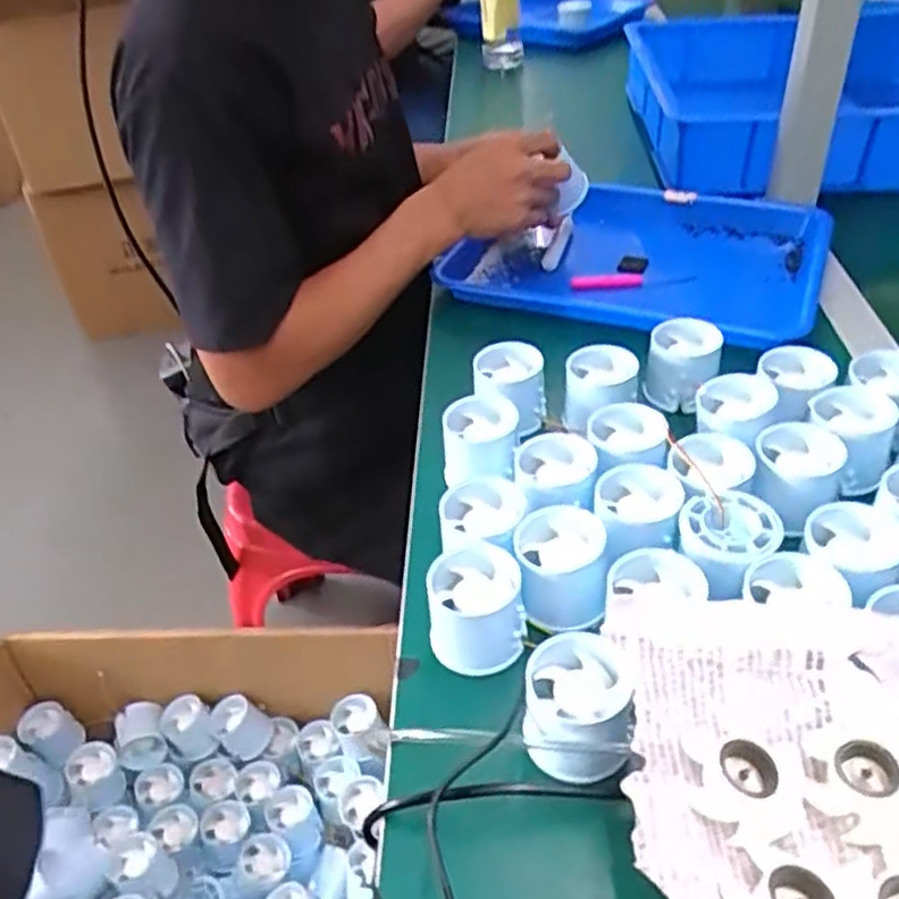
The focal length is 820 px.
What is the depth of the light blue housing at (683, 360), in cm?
62.2
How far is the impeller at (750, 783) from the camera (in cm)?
30.3
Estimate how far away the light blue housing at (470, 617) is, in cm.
46.3
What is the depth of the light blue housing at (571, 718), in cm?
40.6
